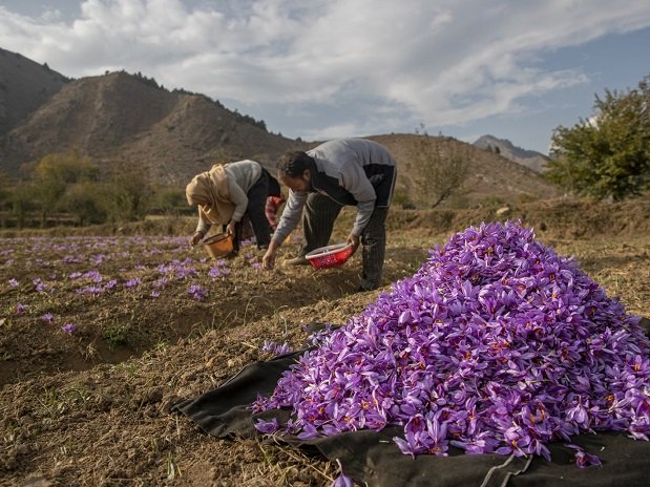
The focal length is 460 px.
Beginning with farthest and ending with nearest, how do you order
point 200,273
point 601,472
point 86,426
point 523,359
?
point 200,273 > point 86,426 > point 523,359 > point 601,472

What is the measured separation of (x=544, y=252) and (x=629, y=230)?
9.78 meters

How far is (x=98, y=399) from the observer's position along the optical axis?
2.55m

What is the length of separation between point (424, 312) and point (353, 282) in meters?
3.55

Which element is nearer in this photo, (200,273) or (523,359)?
(523,359)

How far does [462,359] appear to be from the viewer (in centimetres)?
190

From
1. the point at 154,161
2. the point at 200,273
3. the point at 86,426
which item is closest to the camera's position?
the point at 86,426

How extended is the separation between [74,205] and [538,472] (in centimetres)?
2537

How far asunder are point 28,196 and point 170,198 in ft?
23.2

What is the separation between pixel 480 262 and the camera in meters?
2.33

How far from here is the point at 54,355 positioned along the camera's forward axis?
12.1 feet

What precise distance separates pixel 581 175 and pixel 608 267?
39.0 feet

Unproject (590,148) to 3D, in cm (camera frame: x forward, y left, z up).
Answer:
(1489, -866, 310)

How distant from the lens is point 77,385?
2761 millimetres

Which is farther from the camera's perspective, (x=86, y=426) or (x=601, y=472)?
(x=86, y=426)

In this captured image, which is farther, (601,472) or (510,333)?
(510,333)

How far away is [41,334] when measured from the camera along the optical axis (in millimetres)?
3866

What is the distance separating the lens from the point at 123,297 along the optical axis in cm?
465

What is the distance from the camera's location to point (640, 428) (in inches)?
67.5

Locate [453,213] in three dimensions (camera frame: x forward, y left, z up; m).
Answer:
(13.19, -3.70, 0.86)

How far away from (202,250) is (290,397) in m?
6.87

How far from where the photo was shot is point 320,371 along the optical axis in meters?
2.16

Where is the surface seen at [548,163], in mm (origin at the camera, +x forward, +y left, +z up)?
(16835, -8238, 2959)
